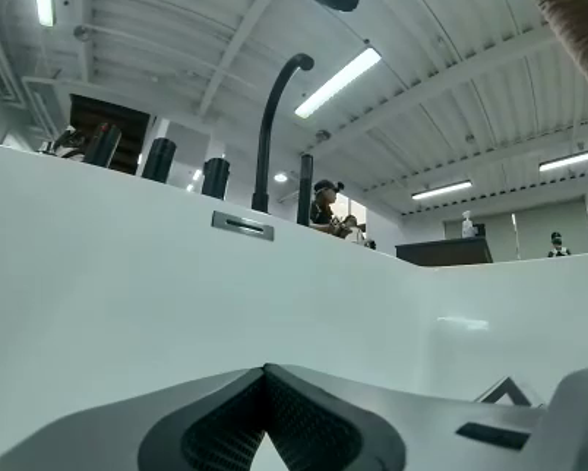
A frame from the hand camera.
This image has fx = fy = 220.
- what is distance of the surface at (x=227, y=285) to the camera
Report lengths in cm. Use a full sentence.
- The surface at (x=227, y=285) lies at roughly 32.2 cm from the camera.
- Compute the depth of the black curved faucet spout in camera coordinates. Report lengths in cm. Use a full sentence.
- By my estimate, the black curved faucet spout is 46.3 cm from the camera.
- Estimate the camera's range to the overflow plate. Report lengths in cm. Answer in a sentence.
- The camera's distance to the overflow plate comes out to 35.4 cm.
